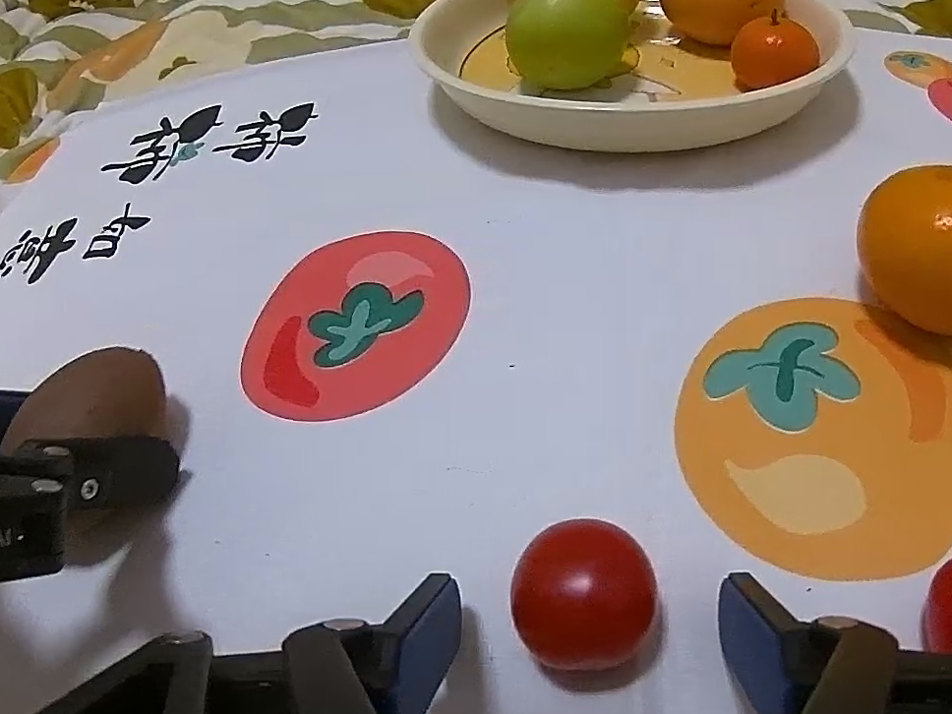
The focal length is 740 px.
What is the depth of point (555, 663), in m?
0.147
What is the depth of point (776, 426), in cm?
19.5
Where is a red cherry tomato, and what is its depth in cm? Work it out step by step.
Location: (580, 581)
Edge pixels: (583, 519), (583, 670)
Size in the image = 670 - 519 = 151 px
Actual size ≈ 3.2 cm
Depth = focal length · actual size / size in the image = 740 · 3.2 / 151 = 15.7 cm
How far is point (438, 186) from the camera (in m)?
0.273
